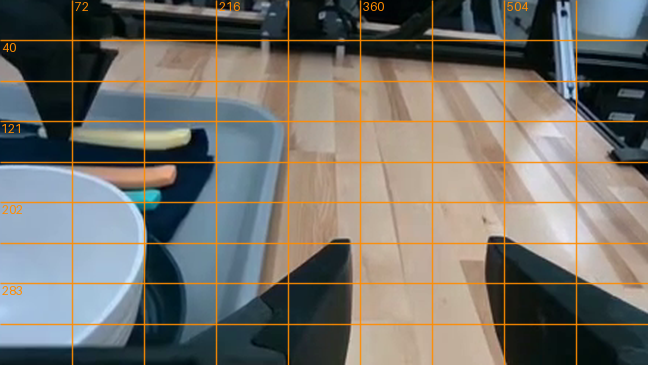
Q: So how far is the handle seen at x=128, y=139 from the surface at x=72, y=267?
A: about 17.2 centimetres
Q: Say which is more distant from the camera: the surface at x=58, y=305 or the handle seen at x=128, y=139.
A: the handle seen at x=128, y=139
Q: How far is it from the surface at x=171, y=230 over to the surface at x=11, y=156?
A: about 16.3 centimetres
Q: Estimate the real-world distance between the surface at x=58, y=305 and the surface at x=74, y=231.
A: about 3.9 centimetres
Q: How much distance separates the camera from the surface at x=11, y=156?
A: about 40.5 centimetres
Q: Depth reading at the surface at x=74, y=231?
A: about 26.2 centimetres
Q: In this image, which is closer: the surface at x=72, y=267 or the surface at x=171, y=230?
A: the surface at x=72, y=267
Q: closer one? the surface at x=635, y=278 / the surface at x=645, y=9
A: the surface at x=635, y=278
